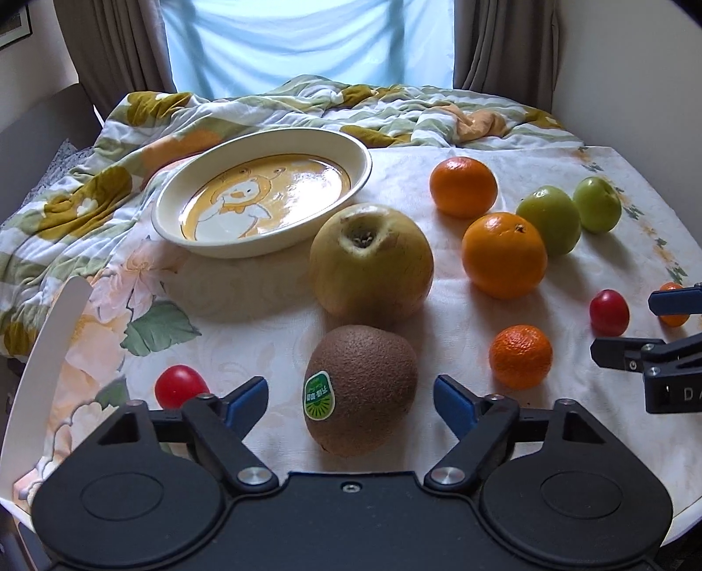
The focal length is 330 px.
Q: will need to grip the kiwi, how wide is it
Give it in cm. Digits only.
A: 4.7
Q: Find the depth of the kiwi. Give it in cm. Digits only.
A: 12.6
